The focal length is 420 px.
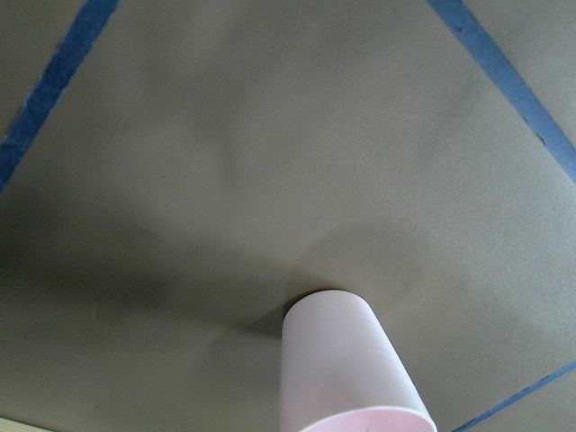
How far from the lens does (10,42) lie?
0.517 ft

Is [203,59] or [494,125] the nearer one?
[203,59]

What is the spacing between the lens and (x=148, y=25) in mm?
160

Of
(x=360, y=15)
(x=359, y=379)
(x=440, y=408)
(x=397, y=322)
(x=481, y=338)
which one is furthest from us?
(x=440, y=408)

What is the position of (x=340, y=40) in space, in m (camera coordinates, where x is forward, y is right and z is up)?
(0.171, 0.021, 0.072)

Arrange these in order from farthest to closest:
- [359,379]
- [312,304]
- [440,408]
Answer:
[440,408]
[312,304]
[359,379]

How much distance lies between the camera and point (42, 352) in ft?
0.844

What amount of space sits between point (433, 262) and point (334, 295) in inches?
2.50

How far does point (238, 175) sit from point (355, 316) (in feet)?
0.331

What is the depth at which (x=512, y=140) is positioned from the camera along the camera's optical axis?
0.682 feet

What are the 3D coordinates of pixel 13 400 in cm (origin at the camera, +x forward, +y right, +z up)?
(28.1, -18.8, -12.6)

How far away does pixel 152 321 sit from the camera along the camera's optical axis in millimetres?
253

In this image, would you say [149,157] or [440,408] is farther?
[440,408]

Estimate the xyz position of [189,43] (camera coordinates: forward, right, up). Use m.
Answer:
(0.165, -0.040, 0.068)

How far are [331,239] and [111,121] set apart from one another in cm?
12.6

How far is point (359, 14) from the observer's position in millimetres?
167

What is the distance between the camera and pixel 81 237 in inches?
8.34

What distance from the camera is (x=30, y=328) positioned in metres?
0.245

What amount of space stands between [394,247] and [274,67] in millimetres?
124

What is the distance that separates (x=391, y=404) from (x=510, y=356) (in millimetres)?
191

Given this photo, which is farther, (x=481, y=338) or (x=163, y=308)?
(x=481, y=338)

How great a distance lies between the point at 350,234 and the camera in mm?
232

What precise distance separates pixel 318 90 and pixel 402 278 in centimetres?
13.2
